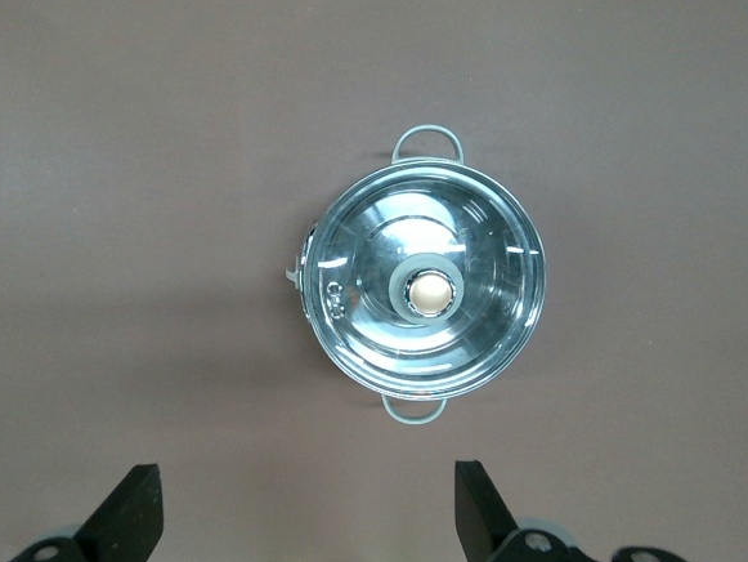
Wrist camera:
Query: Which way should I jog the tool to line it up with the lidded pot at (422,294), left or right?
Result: Right for the lidded pot at (422,294).
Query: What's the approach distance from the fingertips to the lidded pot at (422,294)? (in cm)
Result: 28 centimetres forward.
